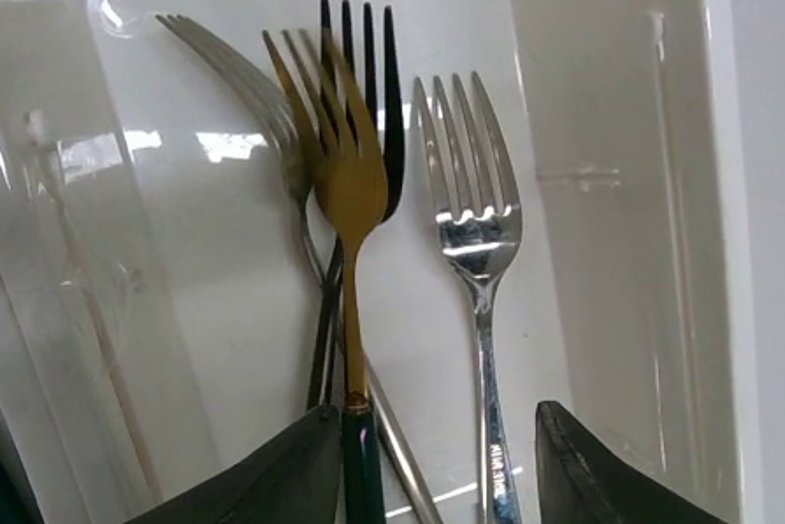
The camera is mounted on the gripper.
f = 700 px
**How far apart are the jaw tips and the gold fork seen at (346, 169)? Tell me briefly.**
8.4 cm.

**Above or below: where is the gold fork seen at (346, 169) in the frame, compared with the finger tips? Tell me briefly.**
In the frame, the gold fork seen at (346, 169) is above the finger tips.

